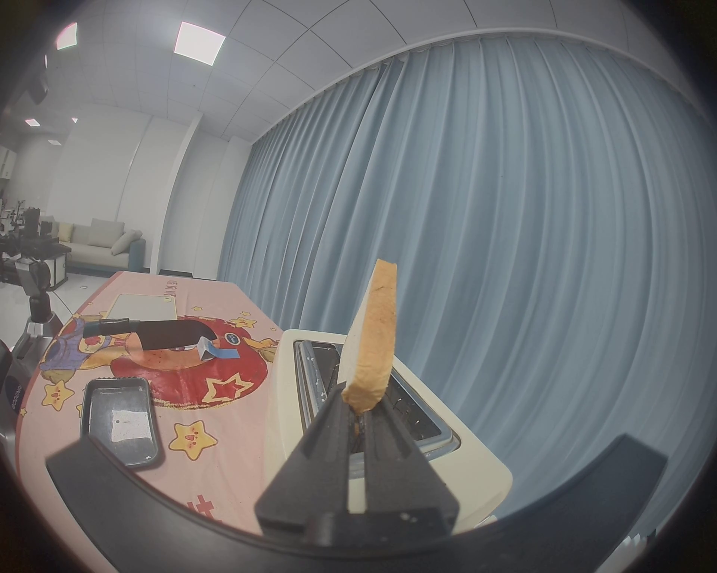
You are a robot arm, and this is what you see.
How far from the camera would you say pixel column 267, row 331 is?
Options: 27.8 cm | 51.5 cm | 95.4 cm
51.5 cm
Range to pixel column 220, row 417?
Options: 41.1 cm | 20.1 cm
20.1 cm
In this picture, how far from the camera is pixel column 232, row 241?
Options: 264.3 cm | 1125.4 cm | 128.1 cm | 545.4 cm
264.3 cm
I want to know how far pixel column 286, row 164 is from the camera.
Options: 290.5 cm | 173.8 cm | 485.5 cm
173.8 cm
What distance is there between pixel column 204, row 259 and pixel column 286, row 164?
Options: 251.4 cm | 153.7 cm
251.4 cm
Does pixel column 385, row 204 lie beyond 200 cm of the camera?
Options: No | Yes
No
